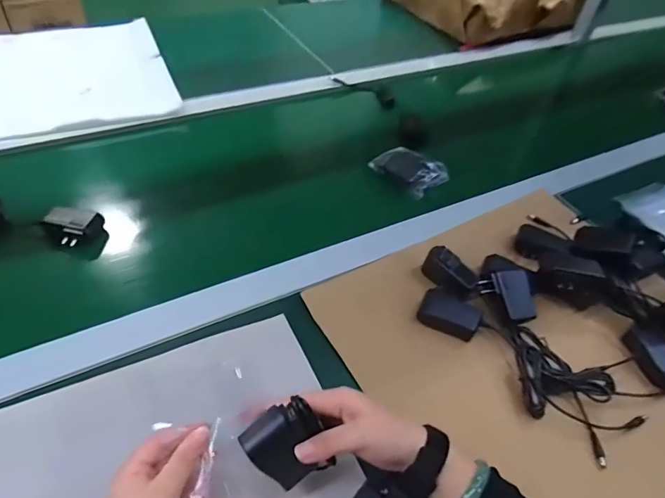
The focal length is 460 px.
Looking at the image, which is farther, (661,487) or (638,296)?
(638,296)

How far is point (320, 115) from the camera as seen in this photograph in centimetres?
80.1

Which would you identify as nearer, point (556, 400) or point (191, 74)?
point (556, 400)

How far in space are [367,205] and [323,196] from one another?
0.255 feet

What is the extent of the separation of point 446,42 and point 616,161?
1.917 feet

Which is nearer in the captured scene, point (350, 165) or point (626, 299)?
point (626, 299)

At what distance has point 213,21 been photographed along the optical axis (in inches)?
45.26

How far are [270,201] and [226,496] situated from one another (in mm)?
485

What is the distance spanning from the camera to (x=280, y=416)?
36.2 centimetres

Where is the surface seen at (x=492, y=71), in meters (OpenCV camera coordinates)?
(0.483, -0.540, 1.405)

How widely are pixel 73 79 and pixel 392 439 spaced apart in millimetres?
898

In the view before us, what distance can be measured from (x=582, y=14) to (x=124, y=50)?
1184 millimetres

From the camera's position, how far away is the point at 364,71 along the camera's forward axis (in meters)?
1.545

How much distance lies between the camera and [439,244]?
2.038ft

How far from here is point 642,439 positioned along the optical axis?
50.0 cm

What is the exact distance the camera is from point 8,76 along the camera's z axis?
2.848 ft

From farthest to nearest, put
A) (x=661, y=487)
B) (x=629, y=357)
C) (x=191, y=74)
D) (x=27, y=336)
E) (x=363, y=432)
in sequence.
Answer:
(x=191, y=74), (x=27, y=336), (x=629, y=357), (x=661, y=487), (x=363, y=432)

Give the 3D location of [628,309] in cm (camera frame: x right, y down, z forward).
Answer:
(37.7, 7.8, 59.7)

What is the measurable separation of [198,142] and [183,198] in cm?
10.3

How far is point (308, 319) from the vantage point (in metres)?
0.562

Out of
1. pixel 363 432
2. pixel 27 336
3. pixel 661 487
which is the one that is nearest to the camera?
pixel 363 432

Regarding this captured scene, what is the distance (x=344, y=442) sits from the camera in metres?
0.383

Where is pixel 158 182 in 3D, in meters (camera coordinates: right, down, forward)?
(-0.313, -0.120, 0.810)
